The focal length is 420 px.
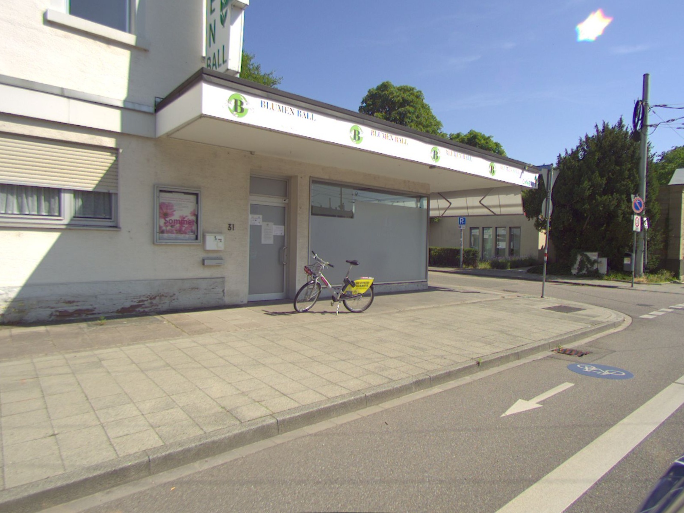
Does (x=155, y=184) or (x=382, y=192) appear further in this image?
(x=382, y=192)

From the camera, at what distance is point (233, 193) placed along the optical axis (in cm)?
880

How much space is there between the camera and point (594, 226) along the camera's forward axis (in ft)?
64.2

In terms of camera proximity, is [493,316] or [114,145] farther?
[493,316]

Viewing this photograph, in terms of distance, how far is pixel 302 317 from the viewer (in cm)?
772

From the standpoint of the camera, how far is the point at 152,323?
676 cm

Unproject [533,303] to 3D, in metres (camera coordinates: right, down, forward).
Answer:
(4.87, 1.14, 10.72)

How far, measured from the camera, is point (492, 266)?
23.1 m

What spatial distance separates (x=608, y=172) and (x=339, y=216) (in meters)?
15.2

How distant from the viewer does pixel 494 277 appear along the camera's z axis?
1921cm

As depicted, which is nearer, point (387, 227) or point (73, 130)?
point (73, 130)

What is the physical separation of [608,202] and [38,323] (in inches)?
779

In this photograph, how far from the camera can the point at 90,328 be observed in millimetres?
6283

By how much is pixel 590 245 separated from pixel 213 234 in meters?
17.6

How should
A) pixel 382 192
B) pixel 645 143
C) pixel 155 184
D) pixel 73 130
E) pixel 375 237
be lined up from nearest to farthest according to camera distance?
pixel 73 130
pixel 155 184
pixel 375 237
pixel 382 192
pixel 645 143

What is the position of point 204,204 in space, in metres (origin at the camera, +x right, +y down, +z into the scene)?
(-2.64, -0.97, 8.21)

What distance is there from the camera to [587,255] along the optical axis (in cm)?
1894

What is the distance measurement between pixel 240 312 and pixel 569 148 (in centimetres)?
1997

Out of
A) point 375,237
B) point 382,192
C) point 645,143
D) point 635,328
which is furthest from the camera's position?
point 645,143

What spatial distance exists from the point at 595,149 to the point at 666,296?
346 inches

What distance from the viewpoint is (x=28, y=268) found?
21.2ft

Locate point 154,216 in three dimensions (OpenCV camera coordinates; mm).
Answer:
(-3341, -683, 7604)

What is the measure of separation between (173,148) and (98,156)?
124cm
